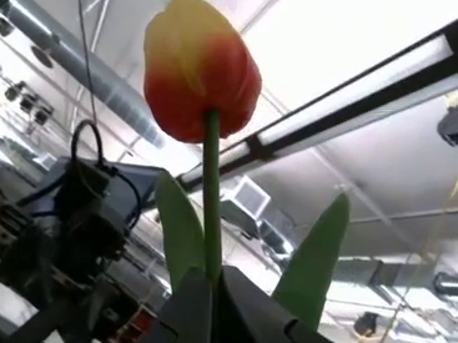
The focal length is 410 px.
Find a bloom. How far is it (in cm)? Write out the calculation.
Position in the image: (201, 65)
Opposite edges: (144, 95), (245, 45)
Size in the image = sqrt((245 - 144)**2 + (95 - 45)**2) = 113 px
Real size ~ 3.1 cm
Distance = focal length * real size / size in the image = 410 * 3.1 / 113 = 11.2 cm
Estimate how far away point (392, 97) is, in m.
1.167
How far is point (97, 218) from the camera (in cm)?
43.4
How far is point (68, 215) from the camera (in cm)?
47.1
